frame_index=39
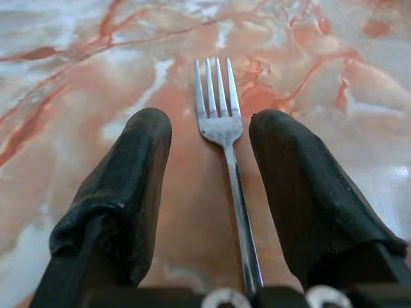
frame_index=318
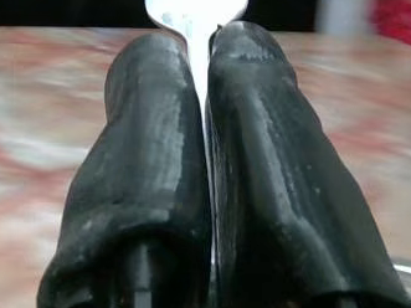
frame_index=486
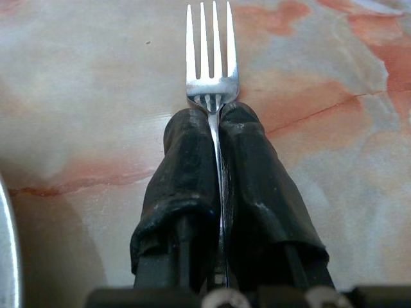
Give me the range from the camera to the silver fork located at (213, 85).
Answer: 0.115 m
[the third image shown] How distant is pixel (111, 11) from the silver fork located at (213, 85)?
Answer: 0.081 m
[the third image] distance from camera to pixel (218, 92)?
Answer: 0.115 m
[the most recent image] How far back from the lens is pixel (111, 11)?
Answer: 0.145 m
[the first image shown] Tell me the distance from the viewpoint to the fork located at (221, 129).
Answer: 0.130 m
